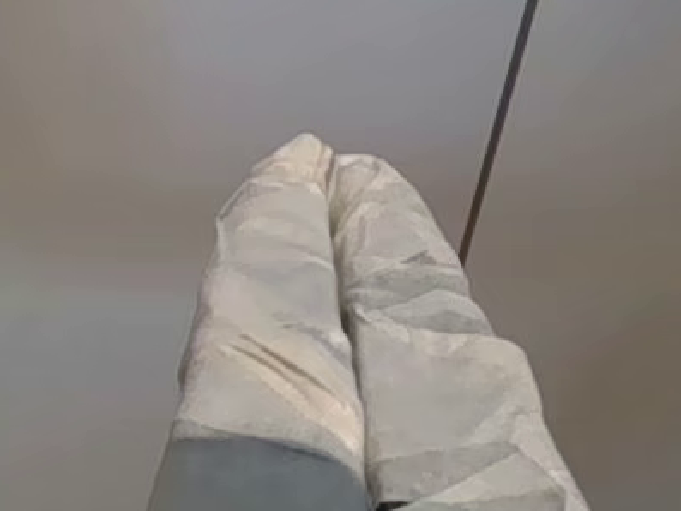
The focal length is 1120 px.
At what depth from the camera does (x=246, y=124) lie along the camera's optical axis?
0.47 m

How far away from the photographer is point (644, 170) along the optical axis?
51.2cm

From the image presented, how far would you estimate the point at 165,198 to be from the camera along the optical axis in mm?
502

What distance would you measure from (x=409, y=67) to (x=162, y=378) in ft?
0.86

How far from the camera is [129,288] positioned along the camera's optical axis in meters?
0.56

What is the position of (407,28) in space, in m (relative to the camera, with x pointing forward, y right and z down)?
(0.434, 0.023, -0.087)

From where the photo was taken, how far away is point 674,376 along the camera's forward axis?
2.156ft

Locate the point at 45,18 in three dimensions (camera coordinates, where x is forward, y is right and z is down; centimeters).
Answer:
(41.5, -11.4, -9.0)

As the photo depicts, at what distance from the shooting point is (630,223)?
541 millimetres

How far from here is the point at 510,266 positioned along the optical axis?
562mm

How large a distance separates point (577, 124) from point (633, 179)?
1.93 inches

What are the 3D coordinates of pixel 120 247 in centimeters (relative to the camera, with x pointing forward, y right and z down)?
(53.0, -10.8, -0.3)

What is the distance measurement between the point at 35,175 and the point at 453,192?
18.8cm

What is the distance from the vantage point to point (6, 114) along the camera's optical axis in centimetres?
45.2

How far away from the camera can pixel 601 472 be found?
2.461ft
